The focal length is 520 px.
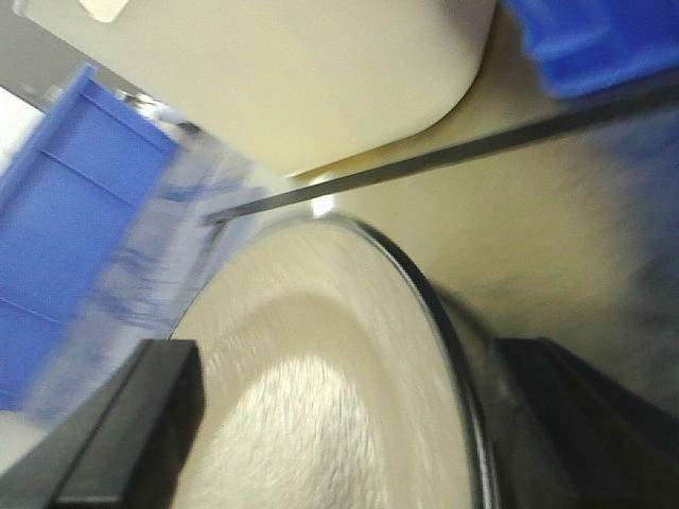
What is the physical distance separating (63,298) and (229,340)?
1.595 ft

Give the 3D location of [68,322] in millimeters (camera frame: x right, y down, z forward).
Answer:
(-338, 108, 661)

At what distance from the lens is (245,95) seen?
1.109 ft

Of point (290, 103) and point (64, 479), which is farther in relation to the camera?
point (290, 103)

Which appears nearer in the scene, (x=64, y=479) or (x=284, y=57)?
(x=64, y=479)

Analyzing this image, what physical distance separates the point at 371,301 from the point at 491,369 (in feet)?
0.318

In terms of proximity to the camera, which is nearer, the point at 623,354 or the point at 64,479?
the point at 64,479

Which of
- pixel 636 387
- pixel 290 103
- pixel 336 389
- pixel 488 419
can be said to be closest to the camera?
pixel 488 419

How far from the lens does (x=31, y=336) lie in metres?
0.633

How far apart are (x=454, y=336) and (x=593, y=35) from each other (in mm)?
155

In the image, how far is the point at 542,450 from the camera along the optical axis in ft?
0.255

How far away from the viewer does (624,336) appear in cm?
18.7

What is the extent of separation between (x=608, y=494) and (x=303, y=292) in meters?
0.181

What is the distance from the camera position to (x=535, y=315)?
217 mm

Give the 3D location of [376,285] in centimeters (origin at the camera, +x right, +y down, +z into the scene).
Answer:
(1.4, 1.8, 19.5)

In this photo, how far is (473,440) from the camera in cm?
12.9

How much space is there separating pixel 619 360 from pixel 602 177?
8.2 centimetres

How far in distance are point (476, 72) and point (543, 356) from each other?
0.858 feet

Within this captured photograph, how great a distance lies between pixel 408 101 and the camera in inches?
12.53

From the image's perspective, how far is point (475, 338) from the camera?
0.235 m

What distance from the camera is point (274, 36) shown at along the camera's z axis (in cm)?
28.2

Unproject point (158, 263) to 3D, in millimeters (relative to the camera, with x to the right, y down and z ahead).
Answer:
(-199, 29, 582)

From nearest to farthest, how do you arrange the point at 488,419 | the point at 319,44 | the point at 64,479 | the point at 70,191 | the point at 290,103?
the point at 64,479 → the point at 488,419 → the point at 319,44 → the point at 290,103 → the point at 70,191
